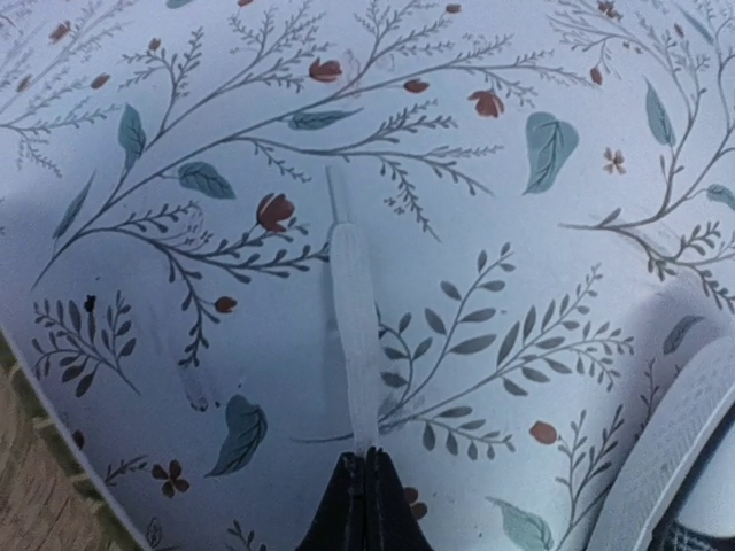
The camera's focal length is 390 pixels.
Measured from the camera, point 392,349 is 10.4 cm away.
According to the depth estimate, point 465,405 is 10.1 cm from the camera.
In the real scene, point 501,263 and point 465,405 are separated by 4.2 cm, point to point.
